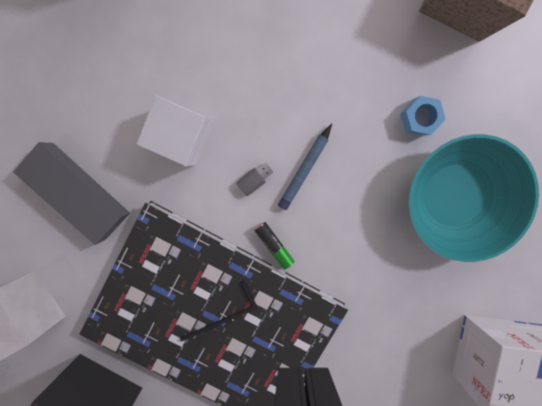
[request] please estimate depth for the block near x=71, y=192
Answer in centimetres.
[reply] 33.0
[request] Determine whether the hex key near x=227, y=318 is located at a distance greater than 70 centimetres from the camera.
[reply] No.
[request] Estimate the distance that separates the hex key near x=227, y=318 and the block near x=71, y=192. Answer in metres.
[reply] 0.191
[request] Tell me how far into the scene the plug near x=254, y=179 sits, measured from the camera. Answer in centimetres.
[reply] 33.9
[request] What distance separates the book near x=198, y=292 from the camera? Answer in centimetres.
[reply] 34.8
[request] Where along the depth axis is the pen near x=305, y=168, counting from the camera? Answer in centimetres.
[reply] 33.6
